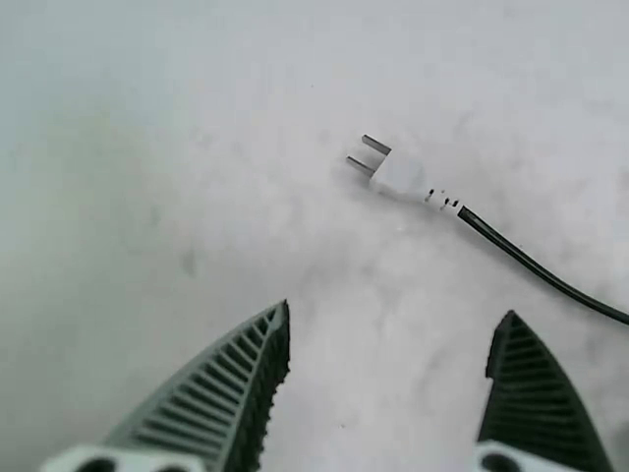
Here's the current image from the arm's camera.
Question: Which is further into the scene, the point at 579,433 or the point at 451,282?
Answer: the point at 451,282

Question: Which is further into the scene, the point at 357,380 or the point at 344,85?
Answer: the point at 344,85

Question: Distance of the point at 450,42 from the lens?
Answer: about 7.5 in

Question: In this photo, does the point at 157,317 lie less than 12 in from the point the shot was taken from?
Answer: yes

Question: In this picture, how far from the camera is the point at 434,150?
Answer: about 7.1 in

